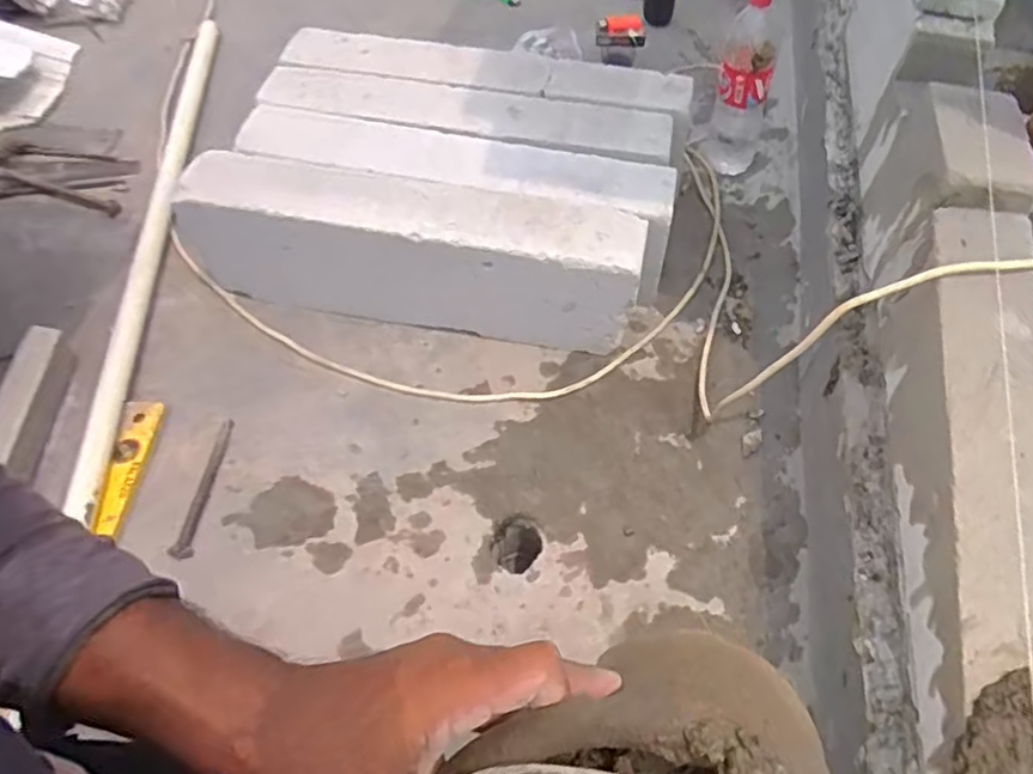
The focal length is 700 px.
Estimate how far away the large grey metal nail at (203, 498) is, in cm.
86.0
